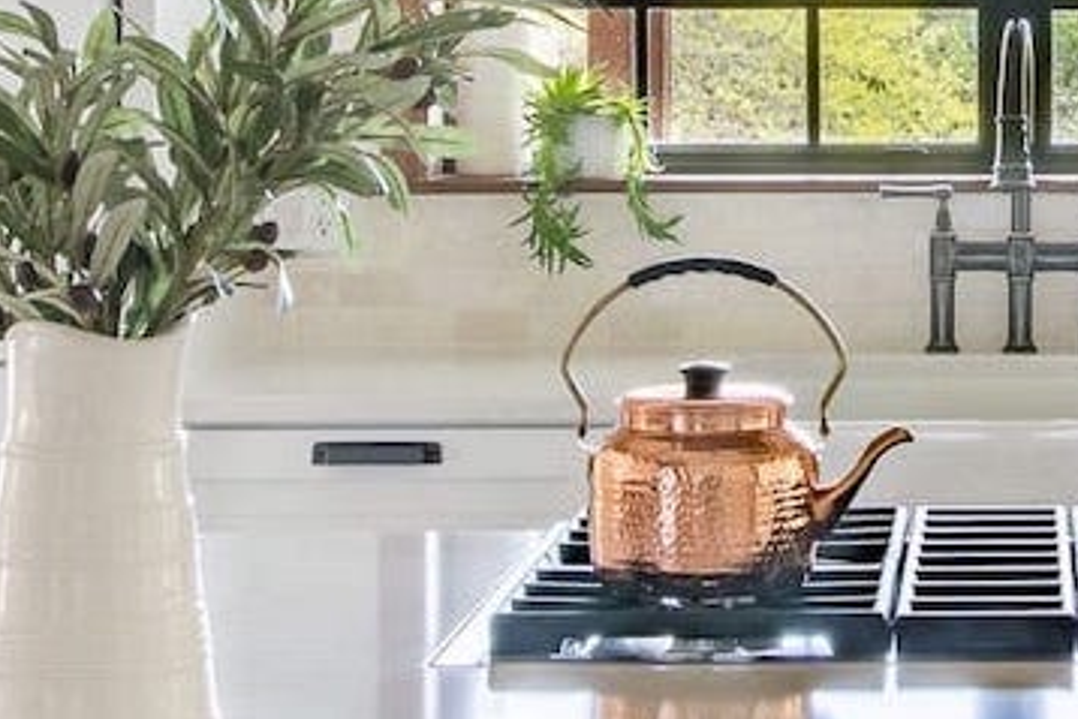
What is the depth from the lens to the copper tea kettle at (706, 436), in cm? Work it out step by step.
Opposite edges: (577, 434), (912, 434)
True span across the view ~ 28.0 cm
Span in the image = 912 - 577 = 335 px
Focal length ~ 3140 px
Distance from the camera = focal length * true span / span in the image = 3140 * 28.0 / 335 = 262.4 cm
